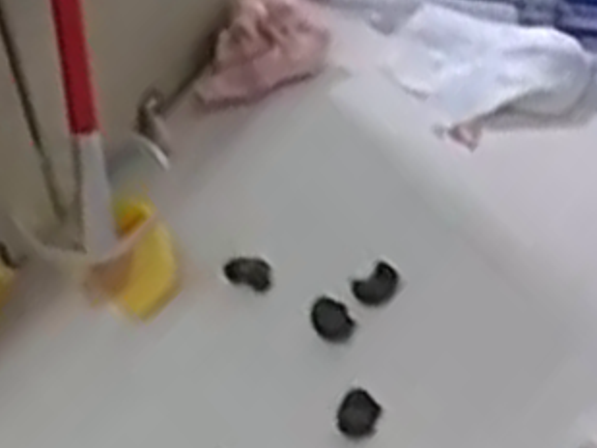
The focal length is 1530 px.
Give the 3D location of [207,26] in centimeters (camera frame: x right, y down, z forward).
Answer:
(-2.4, -5.3, 41.5)

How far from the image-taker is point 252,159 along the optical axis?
1.308 feet

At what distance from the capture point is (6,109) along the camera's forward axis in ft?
1.165

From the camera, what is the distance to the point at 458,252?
1.217 feet

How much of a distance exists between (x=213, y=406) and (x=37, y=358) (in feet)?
0.146

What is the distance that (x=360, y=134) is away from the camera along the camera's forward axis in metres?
0.406

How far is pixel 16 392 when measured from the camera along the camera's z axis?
358 mm

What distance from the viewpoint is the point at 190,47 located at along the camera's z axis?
0.411 meters

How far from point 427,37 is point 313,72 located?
3.3cm

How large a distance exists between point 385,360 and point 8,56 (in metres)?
0.110

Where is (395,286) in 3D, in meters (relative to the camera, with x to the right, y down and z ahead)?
(0.023, 0.015, 0.369)

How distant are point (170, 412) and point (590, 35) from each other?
0.519 ft

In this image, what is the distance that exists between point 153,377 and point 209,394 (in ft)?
0.046

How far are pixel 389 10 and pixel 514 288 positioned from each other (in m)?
0.102

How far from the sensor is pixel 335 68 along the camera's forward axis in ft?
1.378

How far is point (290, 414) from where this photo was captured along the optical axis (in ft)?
1.159

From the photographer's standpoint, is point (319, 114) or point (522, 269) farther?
point (319, 114)

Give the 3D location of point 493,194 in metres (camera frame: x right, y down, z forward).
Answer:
(0.049, -0.008, 0.384)

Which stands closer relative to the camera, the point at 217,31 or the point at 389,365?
the point at 389,365

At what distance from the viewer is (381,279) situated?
1.210 feet

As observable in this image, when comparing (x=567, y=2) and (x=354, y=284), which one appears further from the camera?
(x=567, y=2)
